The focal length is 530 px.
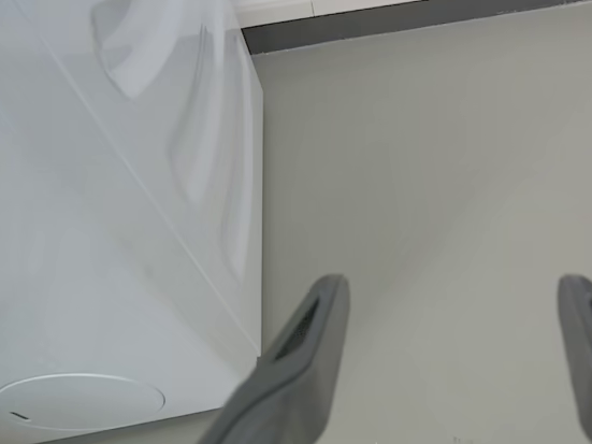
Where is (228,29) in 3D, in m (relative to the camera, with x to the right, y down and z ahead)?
(-0.076, -0.230, 0.694)

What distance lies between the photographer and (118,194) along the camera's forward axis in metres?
0.318

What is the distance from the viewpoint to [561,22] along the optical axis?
773 mm

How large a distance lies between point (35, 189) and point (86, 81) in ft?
0.218

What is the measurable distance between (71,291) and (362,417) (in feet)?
0.847

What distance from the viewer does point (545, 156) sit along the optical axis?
60.5 centimetres

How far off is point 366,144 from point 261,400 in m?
0.637

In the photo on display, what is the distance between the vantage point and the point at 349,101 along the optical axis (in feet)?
2.515

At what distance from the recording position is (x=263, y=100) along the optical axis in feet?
2.698

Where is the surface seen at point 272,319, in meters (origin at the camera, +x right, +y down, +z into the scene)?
(-0.023, 0.098, 0.552)

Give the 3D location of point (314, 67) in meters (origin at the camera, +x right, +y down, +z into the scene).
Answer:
(0.030, -0.235, 0.845)

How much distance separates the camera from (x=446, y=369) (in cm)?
47.0

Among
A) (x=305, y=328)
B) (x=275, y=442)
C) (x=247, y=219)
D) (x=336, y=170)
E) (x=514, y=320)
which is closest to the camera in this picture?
(x=275, y=442)

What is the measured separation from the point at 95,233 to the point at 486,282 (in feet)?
1.196

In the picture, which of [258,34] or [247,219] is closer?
[247,219]

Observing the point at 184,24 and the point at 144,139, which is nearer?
the point at 144,139

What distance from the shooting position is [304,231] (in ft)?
2.061

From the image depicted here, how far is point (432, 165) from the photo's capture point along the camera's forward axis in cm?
64.5

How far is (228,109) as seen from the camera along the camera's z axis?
597 millimetres

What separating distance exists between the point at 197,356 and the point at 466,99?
50.3cm

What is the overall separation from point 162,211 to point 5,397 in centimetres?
18.6

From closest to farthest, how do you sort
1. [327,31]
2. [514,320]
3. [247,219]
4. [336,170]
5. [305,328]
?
[305,328] < [514,320] < [247,219] < [336,170] < [327,31]

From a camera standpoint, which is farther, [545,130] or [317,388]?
[545,130]
